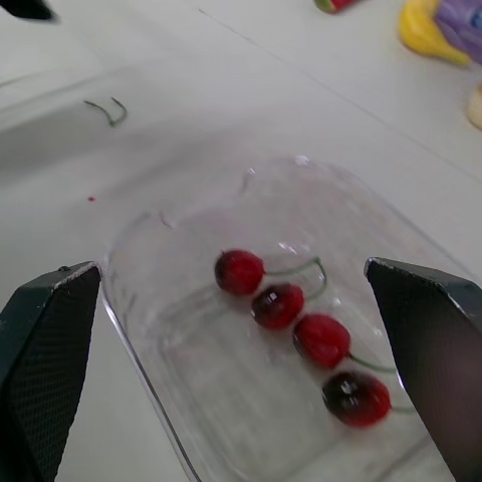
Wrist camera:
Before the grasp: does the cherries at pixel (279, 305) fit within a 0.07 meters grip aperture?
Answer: yes
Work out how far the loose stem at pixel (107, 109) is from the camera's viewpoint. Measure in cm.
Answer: about 39.3 centimeters
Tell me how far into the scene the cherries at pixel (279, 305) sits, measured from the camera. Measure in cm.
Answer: about 22.4 centimeters
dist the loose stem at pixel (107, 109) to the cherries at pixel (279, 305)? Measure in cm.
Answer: about 27.3 centimeters
